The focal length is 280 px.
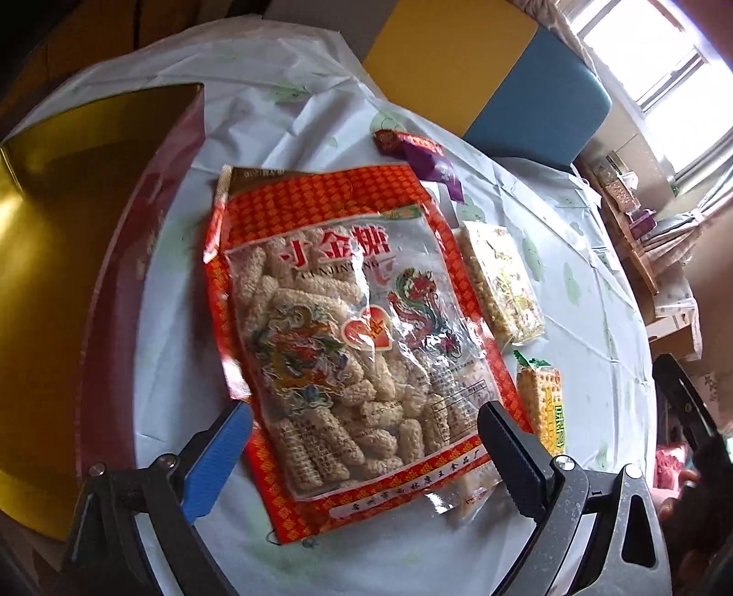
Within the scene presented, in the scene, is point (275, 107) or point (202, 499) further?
point (275, 107)

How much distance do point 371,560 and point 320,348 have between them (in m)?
0.122

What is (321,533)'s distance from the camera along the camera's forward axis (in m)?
0.110

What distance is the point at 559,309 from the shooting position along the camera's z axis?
0.871ft

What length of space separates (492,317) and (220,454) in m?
0.183

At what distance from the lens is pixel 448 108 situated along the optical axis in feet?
2.076

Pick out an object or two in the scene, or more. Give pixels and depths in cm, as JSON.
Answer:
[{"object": "purple candy", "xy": [435, 164], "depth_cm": 20.9}, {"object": "rice-crisp block", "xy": [502, 284], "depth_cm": 19.9}, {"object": "cracker pack", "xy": [545, 404], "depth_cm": 15.8}]

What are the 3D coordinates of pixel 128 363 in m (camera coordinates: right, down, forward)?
(-0.118, 0.022, 0.103)

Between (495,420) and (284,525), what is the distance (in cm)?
10.6

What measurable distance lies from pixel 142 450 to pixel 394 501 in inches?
4.96

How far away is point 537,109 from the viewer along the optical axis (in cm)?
55.2

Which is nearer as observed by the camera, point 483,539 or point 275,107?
point 483,539

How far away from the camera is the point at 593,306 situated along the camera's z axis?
1.045ft

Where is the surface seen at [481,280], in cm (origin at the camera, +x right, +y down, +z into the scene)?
(8.6, -2.9, 19.2)

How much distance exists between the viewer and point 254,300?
130 mm

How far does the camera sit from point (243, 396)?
11.9cm

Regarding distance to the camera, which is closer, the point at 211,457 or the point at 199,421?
the point at 211,457

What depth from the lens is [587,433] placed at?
0.729ft
